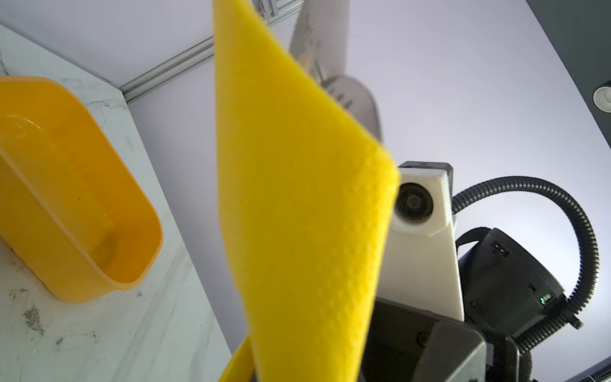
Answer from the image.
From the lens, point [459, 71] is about 68 cm away.
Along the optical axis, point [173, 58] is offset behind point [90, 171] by 28 cm.
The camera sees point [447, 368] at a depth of 12 cm.
